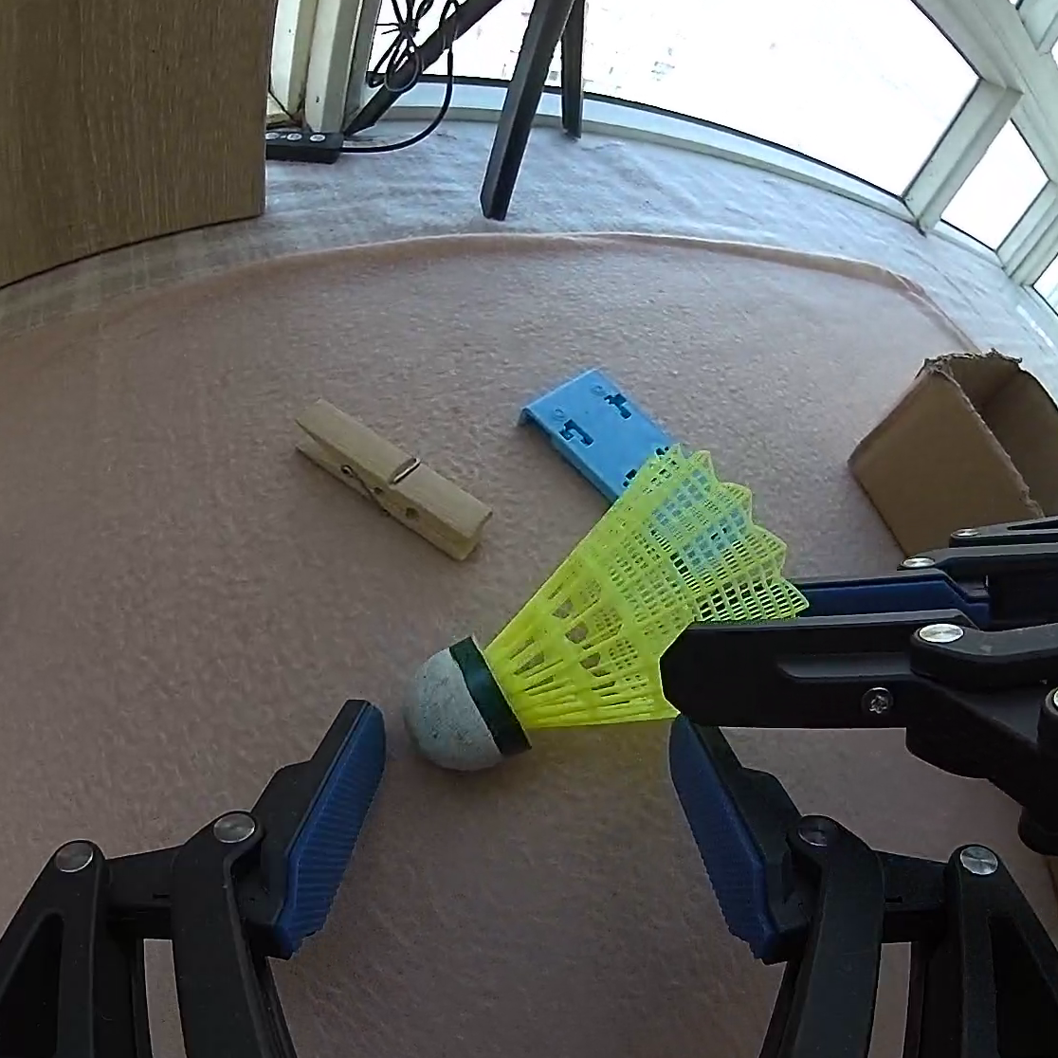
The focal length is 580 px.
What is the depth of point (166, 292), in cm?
17.1
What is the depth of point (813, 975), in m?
0.047
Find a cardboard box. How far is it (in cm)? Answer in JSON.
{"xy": [975, 444], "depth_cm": 16.0}
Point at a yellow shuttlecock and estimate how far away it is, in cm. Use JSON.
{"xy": [680, 556], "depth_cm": 11.5}
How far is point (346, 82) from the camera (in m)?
0.241
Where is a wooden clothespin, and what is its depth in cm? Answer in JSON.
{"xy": [380, 470], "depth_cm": 14.2}
